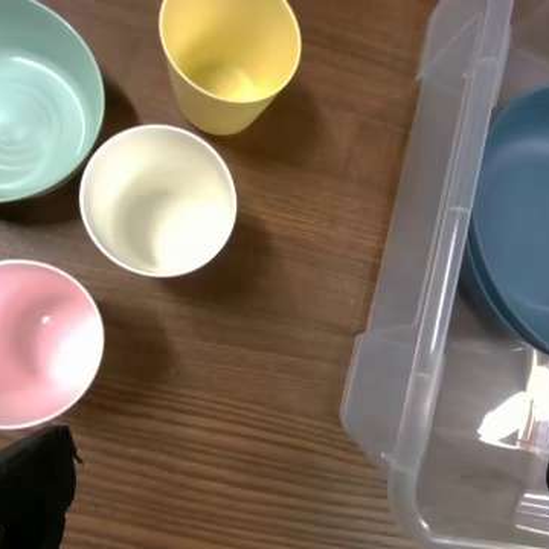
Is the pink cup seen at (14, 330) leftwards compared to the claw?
Yes
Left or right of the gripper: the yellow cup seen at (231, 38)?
Left
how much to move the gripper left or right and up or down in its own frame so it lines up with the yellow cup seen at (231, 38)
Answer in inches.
Left: 2.2 in, then up: 2.7 in
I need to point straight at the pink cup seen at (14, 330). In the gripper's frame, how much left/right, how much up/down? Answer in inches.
Left: 7.1 in, then down: 3.4 in
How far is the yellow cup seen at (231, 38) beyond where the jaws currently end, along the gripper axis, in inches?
11.3 in
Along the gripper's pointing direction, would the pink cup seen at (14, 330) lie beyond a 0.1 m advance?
Yes
